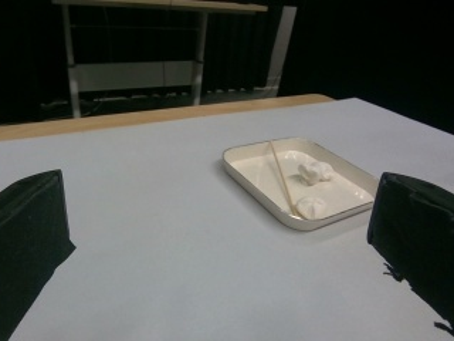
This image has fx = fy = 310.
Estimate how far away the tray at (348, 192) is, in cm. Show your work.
True size ≈ 15.6 cm
Edge pixels: (235, 146), (352, 213)
Apparent size = √((352 − 235)² + (213 − 146)²) = 135 px
Depth = focal length × true size / apparent size = 310 × 15.6 / 135 = 35.8 cm
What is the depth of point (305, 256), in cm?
27.0
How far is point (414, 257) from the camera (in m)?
0.07
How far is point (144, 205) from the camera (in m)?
0.31
